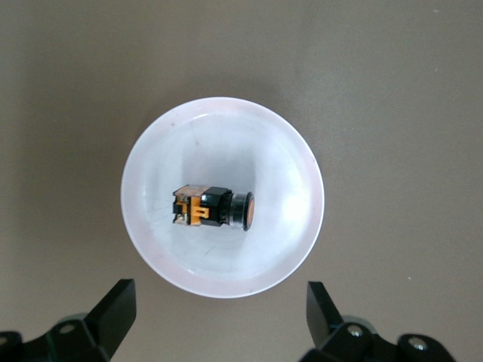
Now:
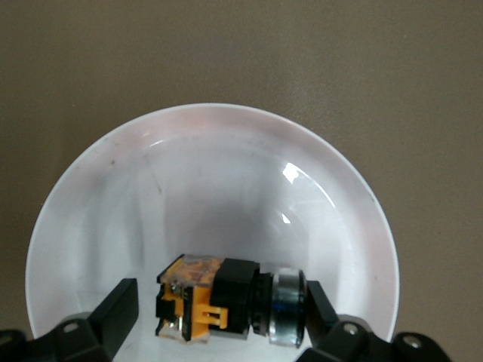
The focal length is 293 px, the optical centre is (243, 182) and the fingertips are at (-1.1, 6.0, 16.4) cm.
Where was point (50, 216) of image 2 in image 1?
[136, 152]
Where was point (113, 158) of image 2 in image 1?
[173, 122]
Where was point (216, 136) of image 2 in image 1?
[233, 116]
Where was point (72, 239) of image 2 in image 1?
[145, 166]
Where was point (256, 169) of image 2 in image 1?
[253, 137]
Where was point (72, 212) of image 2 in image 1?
[147, 151]
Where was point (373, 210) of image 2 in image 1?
[313, 166]
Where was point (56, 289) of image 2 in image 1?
[135, 194]
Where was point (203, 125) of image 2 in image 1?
[226, 109]
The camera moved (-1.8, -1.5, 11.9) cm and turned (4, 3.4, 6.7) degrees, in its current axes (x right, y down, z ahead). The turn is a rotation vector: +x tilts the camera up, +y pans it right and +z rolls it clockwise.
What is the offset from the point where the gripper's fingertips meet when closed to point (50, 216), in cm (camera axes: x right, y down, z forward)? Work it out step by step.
Match in image 1: (136, 152)
Lens distortion: small
Without the rotation = (136, 152) rotated by (-4, -3.4, -6.7) degrees = (115, 186)
Shift in x = 115 - 50 = 65 px
Pixels from centre = 115 - 243 = -128 px
Depth = (focal length * move right - pixels from centre * move ahead) / shift = (293 * (-1.8) - (-128) * 11.9) / 65 = (-527.4 - (-1523.2)) / 65 = 995.8 / 65 = 15.3 cm
Right of the camera = (x - centre x) * depth / focal length = (50 - 243) * 15.3 / 293 = -10.1 cm
Down from the camera = (y - centre y) * depth / focal length = (216 - 182) * 15.3 / 293 = 1.8 cm
Offset = (right, down, depth) - fingertips = (-10.1, 1.8, 15.3) - (-1.1, 6.0, 16.4) = (-9.0, -4.2, -1.1) cm
Between the fingers? no
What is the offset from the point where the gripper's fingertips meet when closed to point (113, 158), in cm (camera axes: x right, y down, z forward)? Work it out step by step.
Match in image 1: (173, 122)
Lens distortion: small
Without the rotation = (173, 122) rotated by (-4, -3.4, -6.7) degrees = (150, 152)
Shift in x = 150 - 113 = 37 px
Pixels from centre = 150 - 243 = -93 px
Depth = (focal length * move right - pixels from centre * move ahead) / shift = (293 * (-1.8) - (-93) * 11.9) / 37 = (-527.4 - (-1106.7)) / 37 = 579.3 / 37 = 15.7 cm
Right of the camera = (x - centre x) * depth / focal length = (113 - 243) * 15.7 / 293 = -7.0 cm
Down from the camera = (y - centre y) * depth / focal length = (158 - 182) * 15.7 / 293 = -1.3 cm
Offset = (right, down, depth) - fingertips = (-7.0, -1.3, 15.7) - (-1.1, 6.0, 16.4) = (-5.9, -7.3, -0.7) cm
Between the fingers? no
